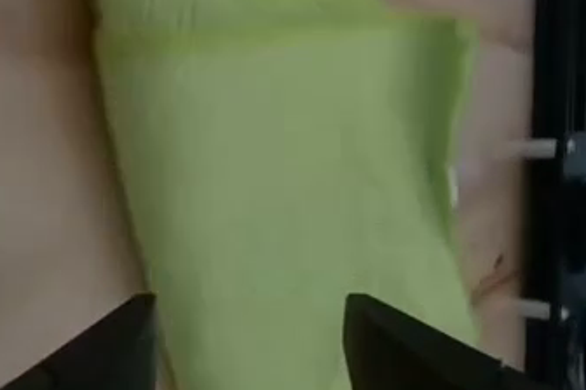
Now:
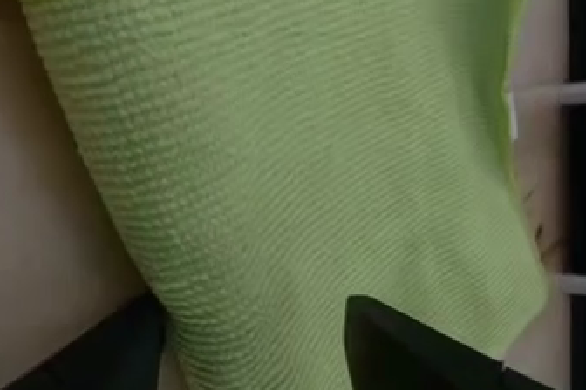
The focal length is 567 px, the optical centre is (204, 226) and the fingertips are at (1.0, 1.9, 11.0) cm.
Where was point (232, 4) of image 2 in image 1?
[243, 78]
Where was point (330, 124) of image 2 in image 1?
[308, 172]
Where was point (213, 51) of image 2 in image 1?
[227, 111]
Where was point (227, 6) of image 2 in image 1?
[240, 78]
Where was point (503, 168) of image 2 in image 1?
[444, 223]
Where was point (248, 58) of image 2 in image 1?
[251, 119]
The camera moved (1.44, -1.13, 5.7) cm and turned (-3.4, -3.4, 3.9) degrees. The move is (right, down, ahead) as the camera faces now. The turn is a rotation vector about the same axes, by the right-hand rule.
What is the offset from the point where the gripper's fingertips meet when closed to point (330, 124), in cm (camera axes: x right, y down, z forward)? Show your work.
Same point in image 1: (308, 172)
Lens distortion: small
Corrected for the turn = (308, 172) rotated by (3.4, 3.4, -3.9) degrees = (339, 129)
Parallax in x = 339 − 330 = 9 px, too small to triangulate
Depth ≈ 13.1 cm
Right of the camera = (x − centre x) × depth / focal length = (330 − 204) × 13.1 / 567 = 2.9 cm
Down from the camera = (y − centre y) × depth / focal length = (124 − 226) × 13.1 / 567 = -2.4 cm
Offset = (right, down, depth) − fingertips = (2.9, -2.4, 13.1) − (1.0, 1.9, 11.0) = (1.9, -4.3, 2.1) cm
Between the fingers? no
